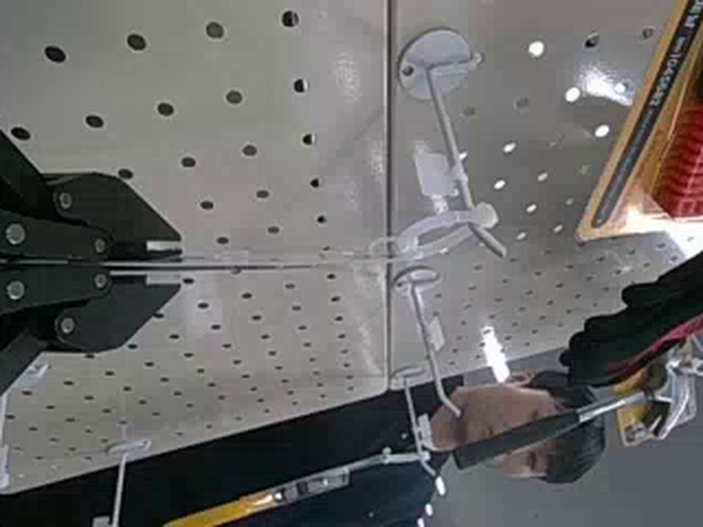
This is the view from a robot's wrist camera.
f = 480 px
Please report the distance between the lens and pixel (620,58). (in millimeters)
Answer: 233 mm
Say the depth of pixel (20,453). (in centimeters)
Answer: 42.6 cm
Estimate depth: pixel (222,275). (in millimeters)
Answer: 298 mm
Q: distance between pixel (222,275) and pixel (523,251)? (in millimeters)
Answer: 218 mm
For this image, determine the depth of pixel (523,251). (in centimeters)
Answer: 35.6 cm
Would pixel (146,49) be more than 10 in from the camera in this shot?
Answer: No
